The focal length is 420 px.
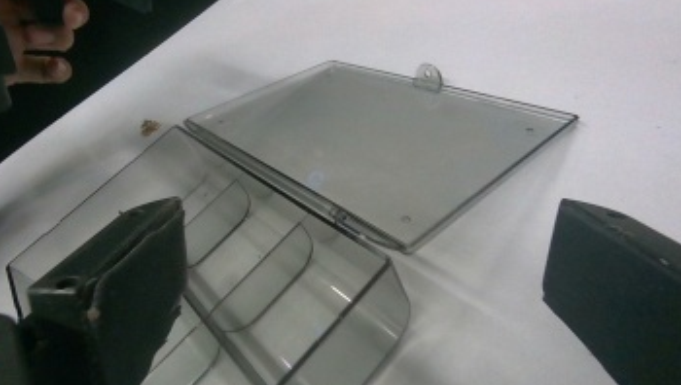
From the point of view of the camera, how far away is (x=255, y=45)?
1.323 ft

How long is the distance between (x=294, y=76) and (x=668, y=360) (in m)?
0.306

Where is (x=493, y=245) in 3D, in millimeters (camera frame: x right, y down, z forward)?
(64, 22, 180)

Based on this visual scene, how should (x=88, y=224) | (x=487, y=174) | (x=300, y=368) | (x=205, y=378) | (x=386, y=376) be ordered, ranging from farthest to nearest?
(x=88, y=224) → (x=487, y=174) → (x=205, y=378) → (x=386, y=376) → (x=300, y=368)

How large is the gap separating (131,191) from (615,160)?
0.836 ft

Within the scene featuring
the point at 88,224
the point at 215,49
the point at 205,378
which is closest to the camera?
the point at 205,378

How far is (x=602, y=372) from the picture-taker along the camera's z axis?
0.137 meters

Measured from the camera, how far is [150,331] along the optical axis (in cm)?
6.8

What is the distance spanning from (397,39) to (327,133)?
10.1 cm

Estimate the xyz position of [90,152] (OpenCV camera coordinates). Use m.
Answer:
(-0.234, -0.037, 0.384)

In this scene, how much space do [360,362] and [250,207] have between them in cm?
12.4

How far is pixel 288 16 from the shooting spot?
0.421 m

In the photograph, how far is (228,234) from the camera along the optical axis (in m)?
0.240

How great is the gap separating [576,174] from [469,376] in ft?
0.331

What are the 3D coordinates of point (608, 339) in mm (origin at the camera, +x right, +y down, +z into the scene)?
(50, 27, 80)

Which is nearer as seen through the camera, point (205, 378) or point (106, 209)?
point (205, 378)

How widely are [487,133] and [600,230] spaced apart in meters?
0.150

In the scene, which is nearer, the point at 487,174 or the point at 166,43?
the point at 487,174

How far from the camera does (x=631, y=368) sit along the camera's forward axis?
7.6cm

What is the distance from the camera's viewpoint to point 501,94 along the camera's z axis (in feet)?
0.783

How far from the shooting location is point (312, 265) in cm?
20.5

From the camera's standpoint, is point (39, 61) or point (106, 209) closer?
point (106, 209)

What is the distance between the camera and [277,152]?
27.8cm
